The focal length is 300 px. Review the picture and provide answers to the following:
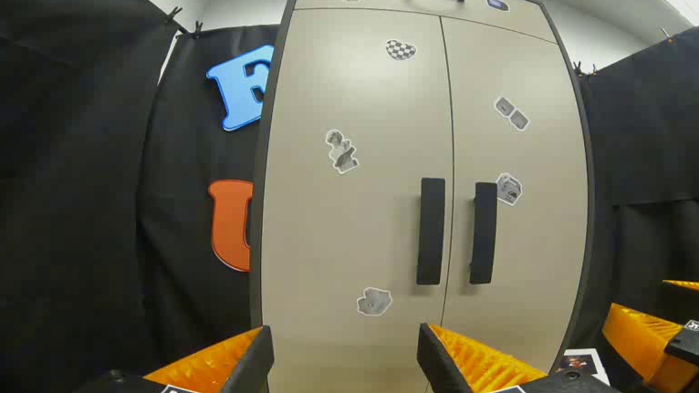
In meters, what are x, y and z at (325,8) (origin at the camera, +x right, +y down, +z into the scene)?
(-0.040, -0.339, 0.372)

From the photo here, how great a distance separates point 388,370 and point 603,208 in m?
0.777

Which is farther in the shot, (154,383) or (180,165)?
(180,165)

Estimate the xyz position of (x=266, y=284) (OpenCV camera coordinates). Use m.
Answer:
(-0.105, 0.127, 0.344)

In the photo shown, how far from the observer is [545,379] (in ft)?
0.206

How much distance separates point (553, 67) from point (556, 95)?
0.222ft

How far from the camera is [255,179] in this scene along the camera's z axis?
13.81 inches

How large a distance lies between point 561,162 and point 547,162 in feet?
0.101

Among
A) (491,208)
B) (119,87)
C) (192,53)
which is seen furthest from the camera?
(192,53)

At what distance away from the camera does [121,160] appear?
0.594 meters

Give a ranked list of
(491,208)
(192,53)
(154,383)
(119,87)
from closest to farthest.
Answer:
(154,383) < (491,208) < (119,87) < (192,53)

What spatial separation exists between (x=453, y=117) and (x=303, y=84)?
20.5 centimetres

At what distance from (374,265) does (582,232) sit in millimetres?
335

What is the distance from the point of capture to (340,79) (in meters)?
0.361

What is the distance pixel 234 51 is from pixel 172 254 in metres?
0.739

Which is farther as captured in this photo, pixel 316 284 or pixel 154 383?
pixel 316 284

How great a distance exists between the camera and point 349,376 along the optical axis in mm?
338

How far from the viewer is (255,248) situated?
34.7 cm

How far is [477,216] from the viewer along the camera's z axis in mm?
318

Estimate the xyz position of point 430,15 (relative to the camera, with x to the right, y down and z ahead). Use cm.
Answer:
(12.8, -33.2, 37.3)

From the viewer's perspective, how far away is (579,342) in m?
0.575

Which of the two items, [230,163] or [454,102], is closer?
[454,102]

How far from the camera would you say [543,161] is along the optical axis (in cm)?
35.7
